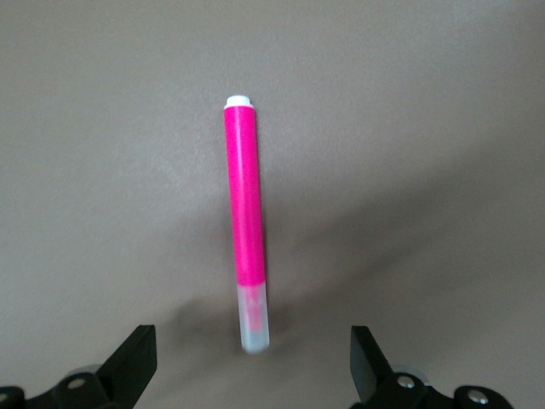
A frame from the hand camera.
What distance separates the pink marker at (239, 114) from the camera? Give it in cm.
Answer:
I'd estimate 15.1 cm.
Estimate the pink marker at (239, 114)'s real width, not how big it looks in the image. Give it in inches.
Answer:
That'd be about 0.5 in.
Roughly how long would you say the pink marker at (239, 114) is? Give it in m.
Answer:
About 0.126 m.
